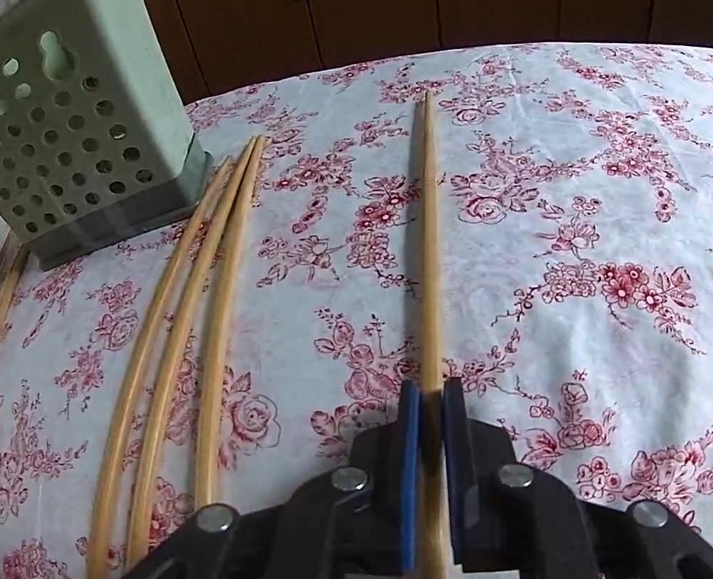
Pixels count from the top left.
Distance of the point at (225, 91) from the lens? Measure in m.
1.254 m

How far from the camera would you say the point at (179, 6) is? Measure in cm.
100.6 cm

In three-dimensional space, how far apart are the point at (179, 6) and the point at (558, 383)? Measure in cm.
136.7 cm

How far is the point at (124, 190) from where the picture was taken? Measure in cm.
19.8 cm

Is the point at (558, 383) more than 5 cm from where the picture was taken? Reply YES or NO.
YES

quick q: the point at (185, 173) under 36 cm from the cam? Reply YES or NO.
YES

